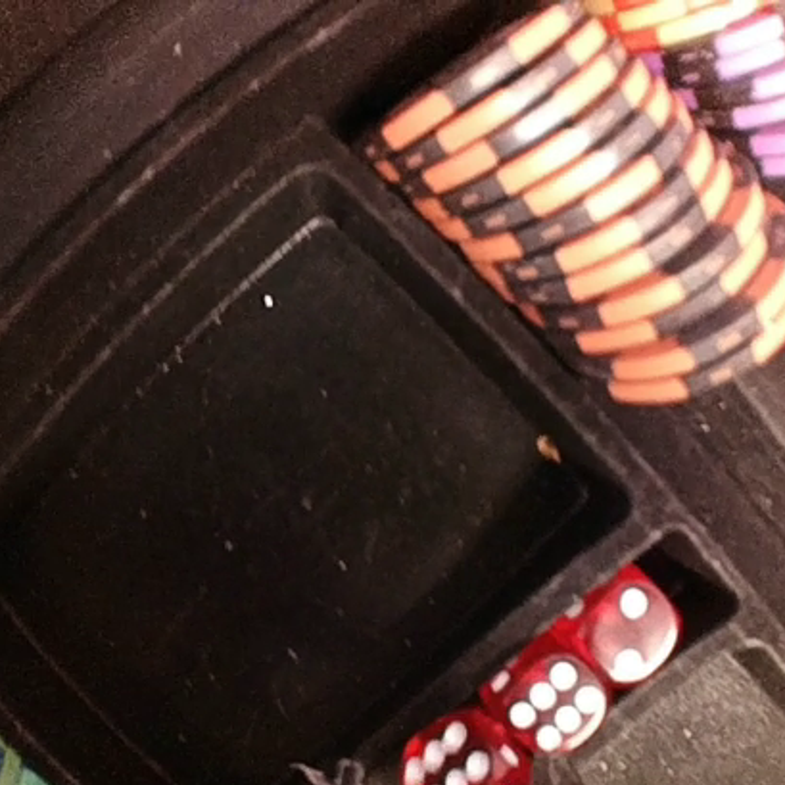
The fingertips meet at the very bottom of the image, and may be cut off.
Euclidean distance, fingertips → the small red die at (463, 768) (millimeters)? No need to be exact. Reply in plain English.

roughly 5 millimeters

